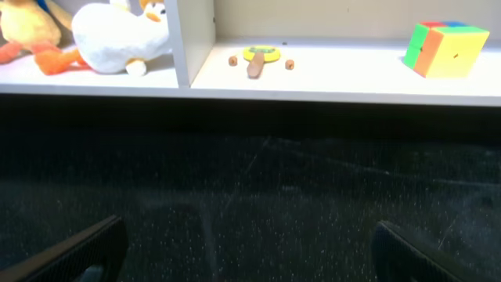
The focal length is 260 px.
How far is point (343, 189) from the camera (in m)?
0.275
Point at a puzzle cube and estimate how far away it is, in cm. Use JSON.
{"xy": [446, 45], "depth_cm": 27.1}
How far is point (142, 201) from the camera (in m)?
0.267
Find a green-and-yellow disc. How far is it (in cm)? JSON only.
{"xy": [272, 52], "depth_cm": 34.2}
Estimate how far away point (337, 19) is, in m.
0.412
